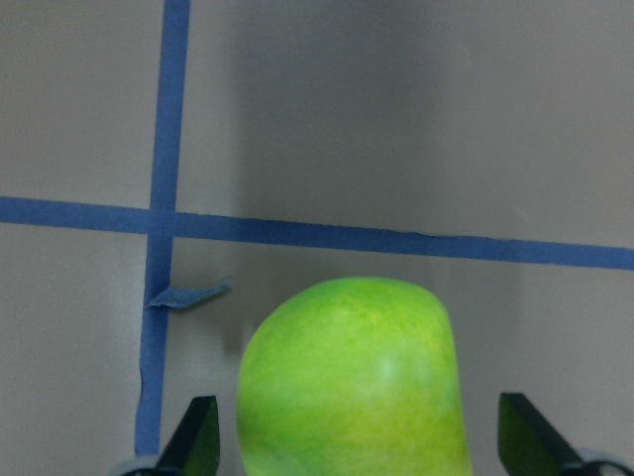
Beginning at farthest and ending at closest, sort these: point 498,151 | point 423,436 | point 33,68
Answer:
point 498,151 > point 33,68 > point 423,436

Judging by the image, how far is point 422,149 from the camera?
0.194m

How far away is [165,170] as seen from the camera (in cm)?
18.1

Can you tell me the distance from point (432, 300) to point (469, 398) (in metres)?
0.076

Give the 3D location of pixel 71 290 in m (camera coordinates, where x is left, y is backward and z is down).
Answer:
(0.097, -0.180, 0.020)

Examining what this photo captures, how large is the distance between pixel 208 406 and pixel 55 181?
107 millimetres

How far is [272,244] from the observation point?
0.619 ft

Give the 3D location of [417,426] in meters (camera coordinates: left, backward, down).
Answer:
(-0.026, -0.122, 0.050)

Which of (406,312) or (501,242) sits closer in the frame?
(406,312)

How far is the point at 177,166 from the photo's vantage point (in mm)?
182

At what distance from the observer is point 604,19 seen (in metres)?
0.200

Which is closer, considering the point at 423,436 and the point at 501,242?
the point at 423,436

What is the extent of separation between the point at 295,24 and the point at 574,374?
0.196m

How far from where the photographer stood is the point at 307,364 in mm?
126

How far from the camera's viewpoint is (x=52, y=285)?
0.179 metres

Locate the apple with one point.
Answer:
(353, 382)

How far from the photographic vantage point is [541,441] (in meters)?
0.115

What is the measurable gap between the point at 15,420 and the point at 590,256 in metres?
0.252
